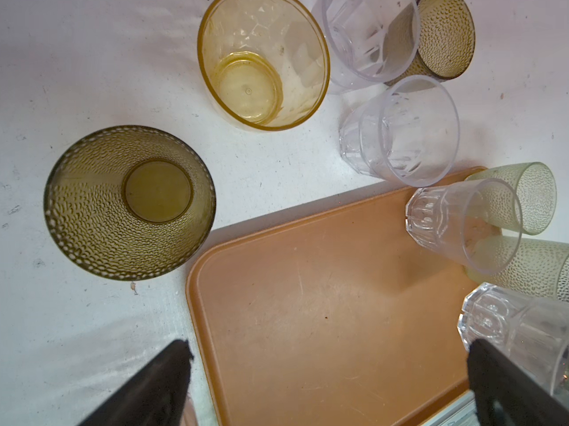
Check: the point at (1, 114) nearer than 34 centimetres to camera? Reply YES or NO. YES.
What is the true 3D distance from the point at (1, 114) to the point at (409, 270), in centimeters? About 37.7 centimetres.
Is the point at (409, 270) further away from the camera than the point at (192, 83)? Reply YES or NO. YES.
